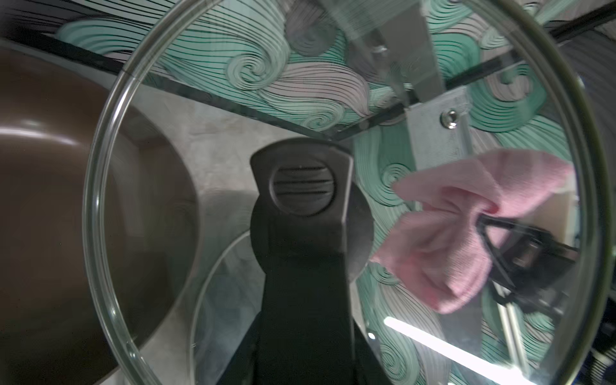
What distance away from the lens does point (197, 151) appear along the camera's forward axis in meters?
0.44

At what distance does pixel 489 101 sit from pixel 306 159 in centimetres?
80.2

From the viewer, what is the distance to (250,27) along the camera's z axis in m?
0.38

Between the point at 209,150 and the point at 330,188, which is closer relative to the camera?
the point at 330,188

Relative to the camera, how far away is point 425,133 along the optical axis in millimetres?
714

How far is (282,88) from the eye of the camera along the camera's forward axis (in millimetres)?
553

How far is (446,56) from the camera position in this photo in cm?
59.5

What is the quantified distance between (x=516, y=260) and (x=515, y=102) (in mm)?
575

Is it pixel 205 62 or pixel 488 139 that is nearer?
pixel 205 62

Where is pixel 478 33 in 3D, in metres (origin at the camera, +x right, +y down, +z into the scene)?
(0.436, -0.380, 0.538)

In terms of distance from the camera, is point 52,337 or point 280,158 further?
point 52,337

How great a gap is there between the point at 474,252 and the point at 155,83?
562mm

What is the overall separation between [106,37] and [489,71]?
2.915 ft

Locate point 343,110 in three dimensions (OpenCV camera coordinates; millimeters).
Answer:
(131, -265, 713)

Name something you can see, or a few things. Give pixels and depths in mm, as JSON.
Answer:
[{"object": "cloth", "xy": [449, 239], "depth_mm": 236}]

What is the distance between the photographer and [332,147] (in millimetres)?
74

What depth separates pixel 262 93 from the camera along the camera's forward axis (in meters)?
0.55

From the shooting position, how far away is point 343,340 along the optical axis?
6.9 centimetres
